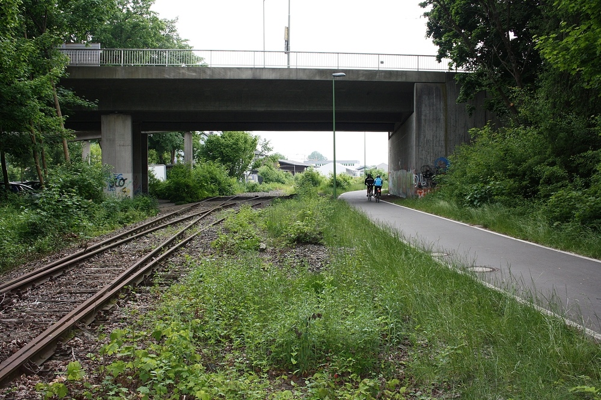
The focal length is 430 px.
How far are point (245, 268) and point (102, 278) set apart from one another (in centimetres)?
266

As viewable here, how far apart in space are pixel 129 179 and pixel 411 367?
25016 millimetres

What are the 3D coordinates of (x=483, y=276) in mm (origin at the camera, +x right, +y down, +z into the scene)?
(2866, 1200, 6680)

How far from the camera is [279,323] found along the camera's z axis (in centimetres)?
452

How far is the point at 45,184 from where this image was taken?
15.4 meters

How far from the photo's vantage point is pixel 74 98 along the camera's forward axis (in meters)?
20.4

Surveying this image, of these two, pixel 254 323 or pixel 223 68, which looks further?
pixel 223 68

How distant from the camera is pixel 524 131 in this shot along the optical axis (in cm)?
1580

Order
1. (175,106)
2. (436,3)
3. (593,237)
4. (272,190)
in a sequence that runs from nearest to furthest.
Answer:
(593,237), (436,3), (175,106), (272,190)

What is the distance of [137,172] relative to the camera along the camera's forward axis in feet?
105

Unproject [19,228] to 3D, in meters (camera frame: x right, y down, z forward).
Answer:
(-7.44, 0.76, 11.29)

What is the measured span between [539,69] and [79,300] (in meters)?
20.0

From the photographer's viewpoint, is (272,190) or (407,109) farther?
(272,190)

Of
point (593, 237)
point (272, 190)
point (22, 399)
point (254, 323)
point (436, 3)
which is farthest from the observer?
point (272, 190)

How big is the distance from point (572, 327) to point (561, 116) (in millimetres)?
11499

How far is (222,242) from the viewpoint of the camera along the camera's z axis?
10.4 m

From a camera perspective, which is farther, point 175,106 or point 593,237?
point 175,106

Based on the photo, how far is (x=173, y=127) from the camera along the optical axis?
3256cm

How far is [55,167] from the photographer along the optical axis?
1925cm

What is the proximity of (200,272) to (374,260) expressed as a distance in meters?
2.93

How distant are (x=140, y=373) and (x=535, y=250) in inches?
339

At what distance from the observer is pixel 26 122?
16.1m

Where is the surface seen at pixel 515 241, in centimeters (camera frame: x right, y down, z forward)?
(527, 103, 1047)
